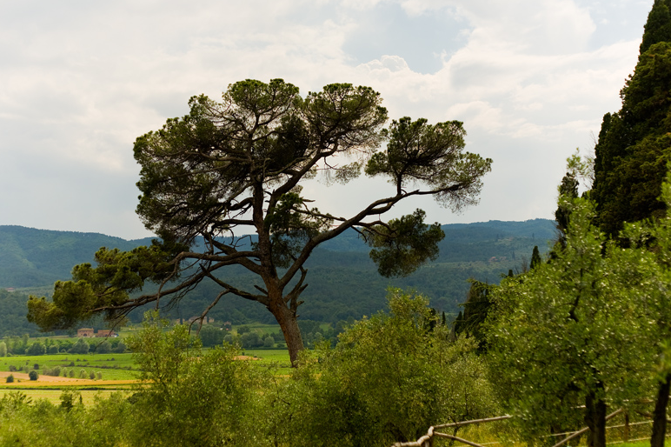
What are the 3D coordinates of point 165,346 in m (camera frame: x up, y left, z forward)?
(-5.04, 6.98, 18.56)

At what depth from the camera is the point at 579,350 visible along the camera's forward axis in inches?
357

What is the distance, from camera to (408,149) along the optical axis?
81.8ft

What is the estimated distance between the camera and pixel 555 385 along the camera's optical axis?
30.7 feet

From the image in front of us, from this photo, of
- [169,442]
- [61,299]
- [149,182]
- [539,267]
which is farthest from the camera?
[149,182]

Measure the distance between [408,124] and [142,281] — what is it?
16.5m

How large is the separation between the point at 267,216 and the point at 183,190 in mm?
4816

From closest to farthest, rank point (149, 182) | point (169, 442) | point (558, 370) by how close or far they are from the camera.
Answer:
point (558, 370)
point (169, 442)
point (149, 182)

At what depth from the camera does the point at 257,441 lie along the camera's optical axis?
19224 millimetres

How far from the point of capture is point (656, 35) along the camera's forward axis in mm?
31328

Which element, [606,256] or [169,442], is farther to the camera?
[169,442]

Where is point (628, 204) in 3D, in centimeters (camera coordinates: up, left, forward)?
(101, -1583, 2493)

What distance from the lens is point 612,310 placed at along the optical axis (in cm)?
951

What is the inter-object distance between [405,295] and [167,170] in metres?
14.5

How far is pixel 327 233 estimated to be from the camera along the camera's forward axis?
25.5m

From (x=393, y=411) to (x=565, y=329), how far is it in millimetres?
9130

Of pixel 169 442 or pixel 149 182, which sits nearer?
pixel 169 442

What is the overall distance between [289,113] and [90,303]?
47.3 feet

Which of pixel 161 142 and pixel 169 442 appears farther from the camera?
pixel 161 142

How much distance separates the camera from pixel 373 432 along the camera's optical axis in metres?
18.6

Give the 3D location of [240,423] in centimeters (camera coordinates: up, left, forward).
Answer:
(-829, 395, 1875)

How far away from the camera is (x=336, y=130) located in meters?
26.1

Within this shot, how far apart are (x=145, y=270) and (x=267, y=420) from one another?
9843 millimetres
